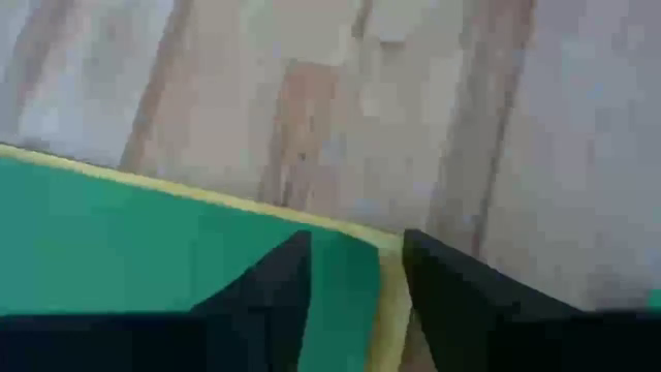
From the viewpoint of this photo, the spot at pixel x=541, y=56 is 11.4 cm away.
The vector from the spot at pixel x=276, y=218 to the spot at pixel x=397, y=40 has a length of 8.2 cm.
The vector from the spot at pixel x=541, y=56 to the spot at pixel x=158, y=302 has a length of 16.5 cm.
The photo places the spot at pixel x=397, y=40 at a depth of 12.7 cm.
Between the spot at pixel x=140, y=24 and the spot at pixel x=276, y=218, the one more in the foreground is the spot at pixel x=276, y=218.
